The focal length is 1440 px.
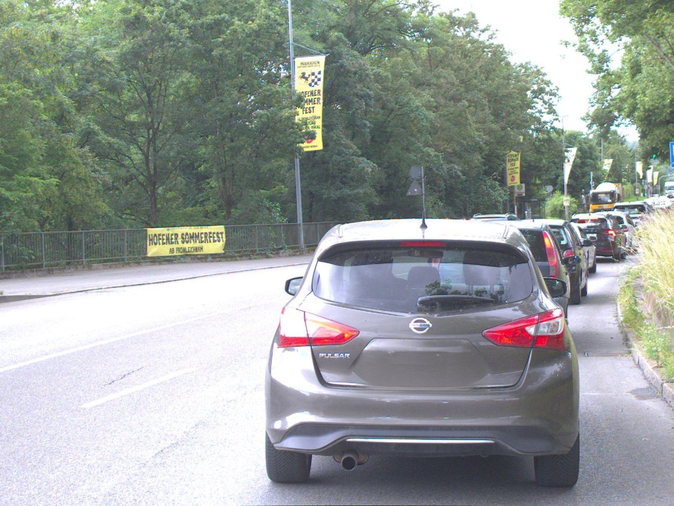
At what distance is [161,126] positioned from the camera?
51.8 metres

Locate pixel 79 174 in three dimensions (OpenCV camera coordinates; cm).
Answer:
(-786, -238, 4410)

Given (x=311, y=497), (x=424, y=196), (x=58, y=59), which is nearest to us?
(x=311, y=497)

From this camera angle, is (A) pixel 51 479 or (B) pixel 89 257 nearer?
(A) pixel 51 479

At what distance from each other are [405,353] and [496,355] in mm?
476

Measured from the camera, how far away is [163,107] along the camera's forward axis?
2024 inches

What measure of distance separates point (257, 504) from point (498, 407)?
148 centimetres

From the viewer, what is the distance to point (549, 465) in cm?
751

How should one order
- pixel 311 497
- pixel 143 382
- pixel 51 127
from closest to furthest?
pixel 311 497
pixel 143 382
pixel 51 127

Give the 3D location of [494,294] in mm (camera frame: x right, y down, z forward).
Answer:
(851, 223, 7772)

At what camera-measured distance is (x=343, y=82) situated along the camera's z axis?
202 ft

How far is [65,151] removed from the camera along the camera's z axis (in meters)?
44.4

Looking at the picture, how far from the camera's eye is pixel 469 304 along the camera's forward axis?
772 cm

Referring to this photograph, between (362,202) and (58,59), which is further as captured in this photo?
(362,202)

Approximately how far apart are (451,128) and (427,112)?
944 cm

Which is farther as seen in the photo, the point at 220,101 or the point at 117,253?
the point at 220,101

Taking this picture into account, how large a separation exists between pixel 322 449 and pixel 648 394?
19.1 feet

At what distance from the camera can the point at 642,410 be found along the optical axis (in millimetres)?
11518

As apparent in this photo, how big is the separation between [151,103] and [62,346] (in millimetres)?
36171

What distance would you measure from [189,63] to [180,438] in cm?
4198

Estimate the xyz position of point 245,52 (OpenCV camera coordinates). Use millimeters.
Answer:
(-3230, -6998, 50925)

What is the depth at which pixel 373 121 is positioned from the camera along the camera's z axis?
207 feet

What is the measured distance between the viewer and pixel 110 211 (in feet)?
148
